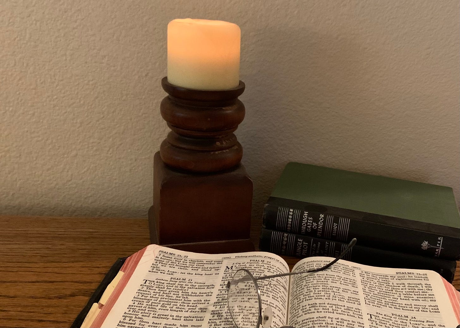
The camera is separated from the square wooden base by 652 millimetres.
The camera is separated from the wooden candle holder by 644 millimetres.
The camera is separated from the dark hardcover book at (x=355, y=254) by 651 millimetres.
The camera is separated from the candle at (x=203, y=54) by 609 millimetres.
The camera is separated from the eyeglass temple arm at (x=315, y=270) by 611 millimetres.
